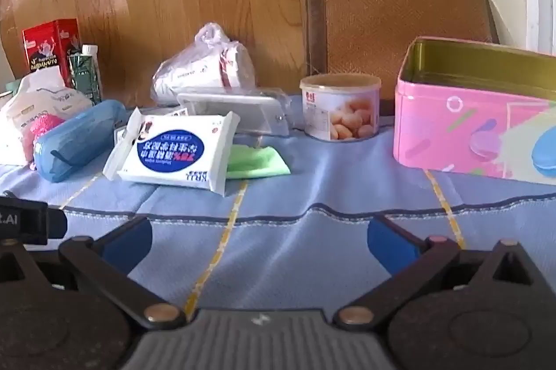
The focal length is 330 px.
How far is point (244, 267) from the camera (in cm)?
17.0
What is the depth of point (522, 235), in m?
0.150
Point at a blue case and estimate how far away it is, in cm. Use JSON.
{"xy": [64, 149], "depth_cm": 29.0}
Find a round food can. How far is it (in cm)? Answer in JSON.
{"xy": [341, 103], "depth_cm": 29.4}
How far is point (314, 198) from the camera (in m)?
0.220
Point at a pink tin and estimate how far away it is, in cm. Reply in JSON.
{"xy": [481, 109], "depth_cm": 19.9}
